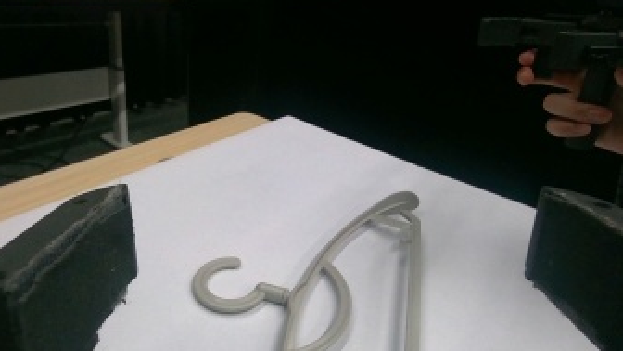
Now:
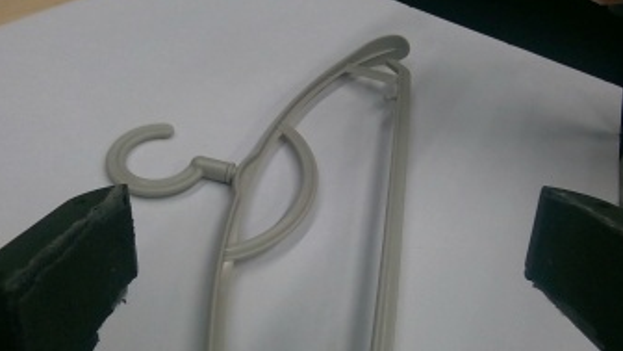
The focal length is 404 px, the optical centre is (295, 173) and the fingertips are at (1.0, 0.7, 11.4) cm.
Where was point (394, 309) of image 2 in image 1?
out of view
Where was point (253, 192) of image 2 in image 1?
[303, 311]
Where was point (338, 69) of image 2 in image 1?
[363, 217]
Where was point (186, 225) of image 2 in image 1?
[253, 336]
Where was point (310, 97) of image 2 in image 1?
[343, 239]
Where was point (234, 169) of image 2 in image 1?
[288, 293]
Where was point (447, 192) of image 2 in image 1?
[455, 316]
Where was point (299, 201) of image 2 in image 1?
[338, 319]
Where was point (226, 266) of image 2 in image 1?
out of view
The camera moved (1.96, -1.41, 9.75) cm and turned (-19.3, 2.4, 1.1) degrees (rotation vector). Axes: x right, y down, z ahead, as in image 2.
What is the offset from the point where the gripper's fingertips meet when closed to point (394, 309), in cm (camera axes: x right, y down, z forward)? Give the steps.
Match in image 1: out of view, so can't triangulate
Depth: about 22.0 cm
Right of the camera = (x - centre x) * depth / focal length = (394 - 295) * 22.0 / 404 = 5.4 cm
Down from the camera = (y - centre y) * depth / focal length = (309 - 173) * 22.0 / 404 = 7.4 cm
Offset = (right, down, depth) - fingertips = (5.4, 7.4, 22.0) - (1.0, 0.7, 11.4) = (4.4, 6.7, 10.6) cm
Between the fingers? no
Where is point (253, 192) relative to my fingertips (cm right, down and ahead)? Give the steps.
Match in image 1: (303, 311)
Lens distortion: small
Without the rotation = (303, 311) rotated by (19.3, -2.4, -1.1) degrees = (287, 170)
Shift in x = 287 - 253 = 34 px
Pixels from centre = 287 - 295 = -8 px
Depth = (focal length * move right - pixels from centre * move ahead) / shift = (404 * 1.96 - (-8) * 9.75) / 34 = (791.84 - (-78)) / 34 = 869.84 / 34 = 25.6 cm
Right of the camera = (x - centre x) * depth / focal length = (253 - 295) * 25.6 / 404 = -2.7 cm
Down from the camera = (y - centre y) * depth / focal length = (192 - 173) * 25.6 / 404 = 1.2 cm
Offset = (right, down, depth) - fingertips = (-2.7, 1.2, 25.6) - (1.0, 0.7, 11.4) = (-3.7, 0.5, 14.2) cm
Between the fingers? no
